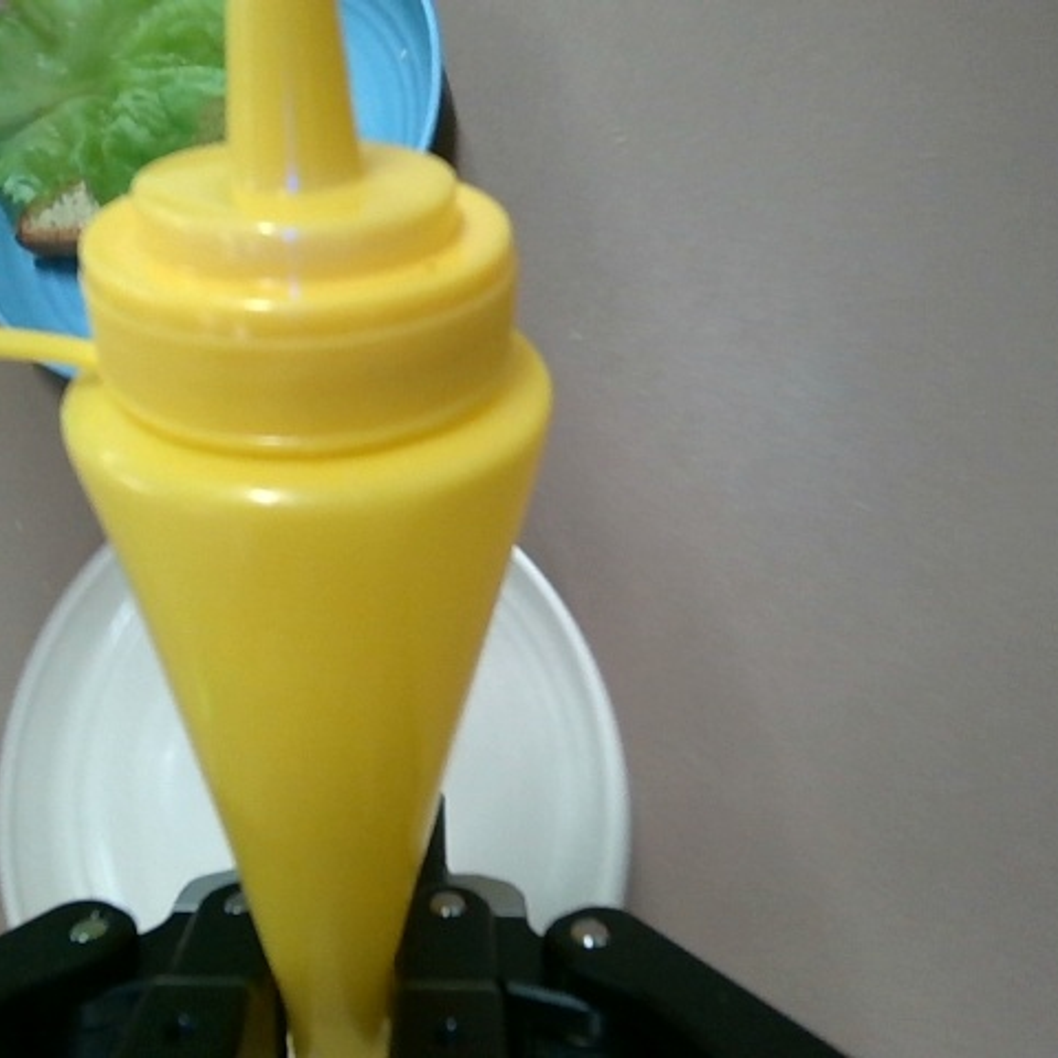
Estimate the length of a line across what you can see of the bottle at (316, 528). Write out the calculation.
Physical size ≈ 4.2 cm
Endpoints: (94, 503), (510, 551)
Apparent size = √((510 - 94)² + (551 - 503)²) = 419 px
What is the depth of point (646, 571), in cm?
25.2
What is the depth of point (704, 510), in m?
0.251
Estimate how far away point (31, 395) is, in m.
0.346
